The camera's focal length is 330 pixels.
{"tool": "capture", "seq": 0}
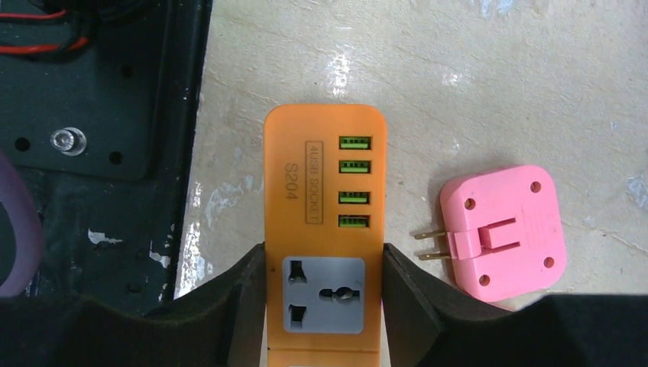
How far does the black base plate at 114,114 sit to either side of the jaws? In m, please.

0.098 meters left

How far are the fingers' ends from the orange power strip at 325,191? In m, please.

0.036 meters

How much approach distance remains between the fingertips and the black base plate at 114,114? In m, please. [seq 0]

0.047 meters

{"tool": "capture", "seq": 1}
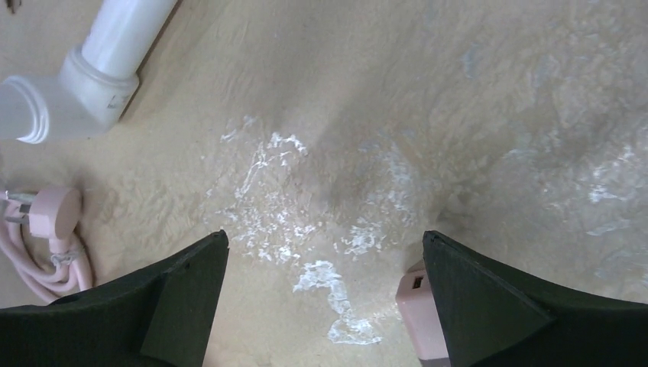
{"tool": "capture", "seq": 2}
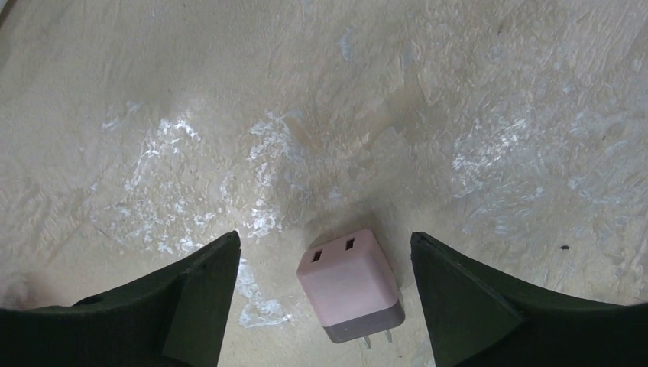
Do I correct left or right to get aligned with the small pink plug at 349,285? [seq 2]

Right

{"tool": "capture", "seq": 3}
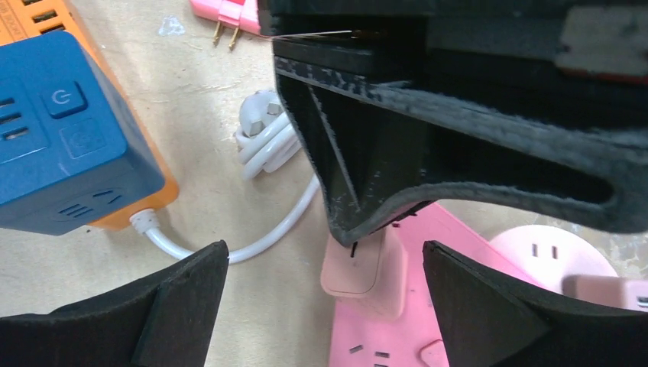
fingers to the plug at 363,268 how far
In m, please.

0.019 meters

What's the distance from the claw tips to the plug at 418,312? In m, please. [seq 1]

0.050 meters

